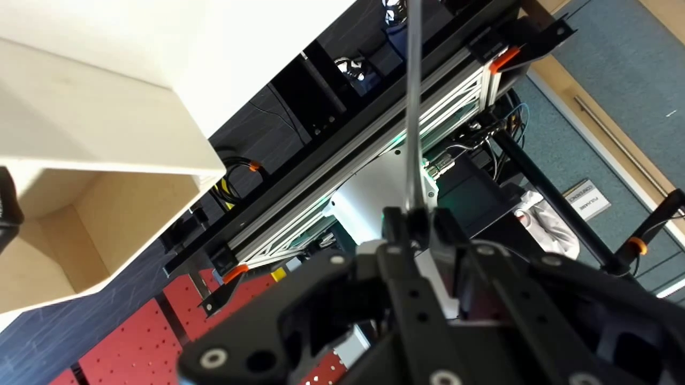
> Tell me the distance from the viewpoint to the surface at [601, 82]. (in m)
2.083
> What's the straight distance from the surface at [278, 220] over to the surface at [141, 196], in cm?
32.5
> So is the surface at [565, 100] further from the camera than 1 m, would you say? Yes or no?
yes
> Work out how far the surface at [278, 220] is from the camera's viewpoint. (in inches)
22.3
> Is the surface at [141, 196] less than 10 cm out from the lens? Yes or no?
no
